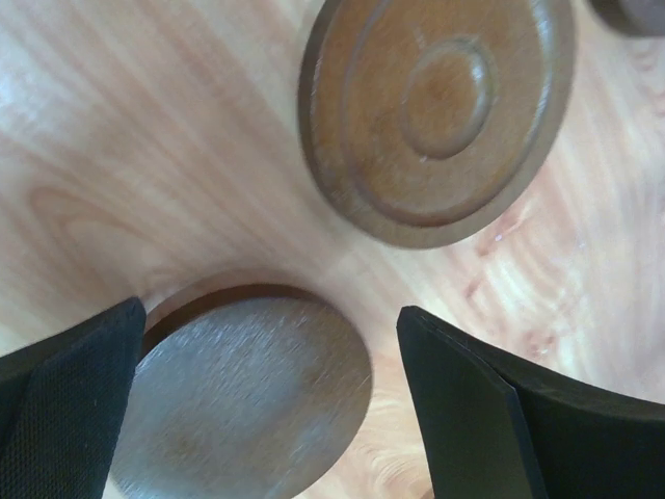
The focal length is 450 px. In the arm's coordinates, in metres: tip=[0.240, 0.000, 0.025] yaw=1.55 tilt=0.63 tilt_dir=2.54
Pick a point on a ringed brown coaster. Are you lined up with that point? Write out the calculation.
Ringed brown coaster: pixel (436, 78)
Going straight down, the gripper lands at: (256, 298)
Gap right in the picture ≈ 0.064 m
Gap up in the picture ≈ 0.073 m
Picture right, in the arm's axes = (cos(yaw), sin(yaw)) = (cos(1.55), sin(1.55)) = (0.021, 1.000)
Picture up, in the arm's axes = (-sin(yaw), cos(yaw)) = (-1.000, 0.021)
Move = gap right × picture right + gap up × picture up = 0.064 × (0.021, 1.000) + 0.073 × (-1.000, 0.021) = (-0.072, 0.066) m
New position = tip + move = (0.240, 0.000) + (-0.072, 0.066) = (0.168, 0.066) m
Length of the move = √((-0.072)² + 0.066²) = 0.098 m
Lined up (within 0.02 m)? 0.098 ≥ 0.02, so no
